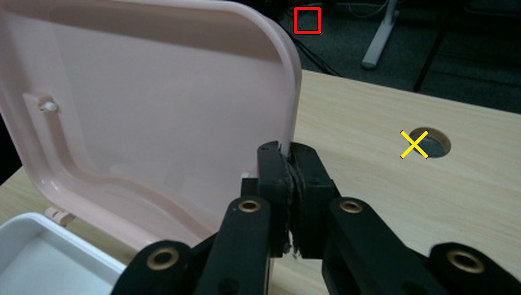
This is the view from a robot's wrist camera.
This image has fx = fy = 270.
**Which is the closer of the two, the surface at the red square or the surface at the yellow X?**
The surface at the yellow X.

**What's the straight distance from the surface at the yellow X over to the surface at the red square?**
Approximately 152.0 cm.

